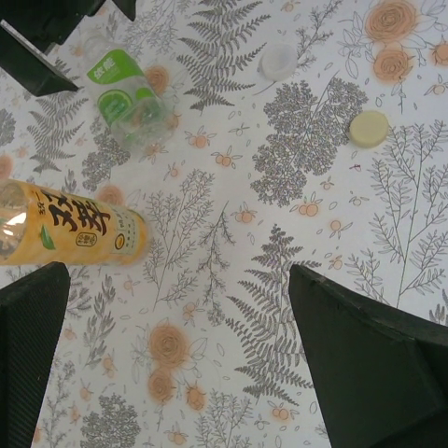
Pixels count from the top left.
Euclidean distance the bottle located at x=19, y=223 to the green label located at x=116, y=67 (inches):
8.3
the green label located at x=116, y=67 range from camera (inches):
14.7
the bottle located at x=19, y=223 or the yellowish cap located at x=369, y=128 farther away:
yellowish cap
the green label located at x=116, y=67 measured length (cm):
5.2
